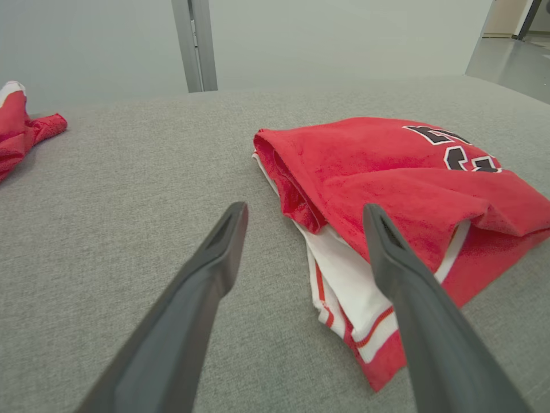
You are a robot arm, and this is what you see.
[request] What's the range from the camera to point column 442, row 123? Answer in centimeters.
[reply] 34.2cm.
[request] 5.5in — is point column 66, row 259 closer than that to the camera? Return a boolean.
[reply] False
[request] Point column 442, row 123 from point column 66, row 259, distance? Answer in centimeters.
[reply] 41.2cm.
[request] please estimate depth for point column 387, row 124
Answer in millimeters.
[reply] 260mm.
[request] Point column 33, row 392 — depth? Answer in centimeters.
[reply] 14.0cm.
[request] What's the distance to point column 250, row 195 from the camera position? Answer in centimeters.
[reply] 23.4cm.
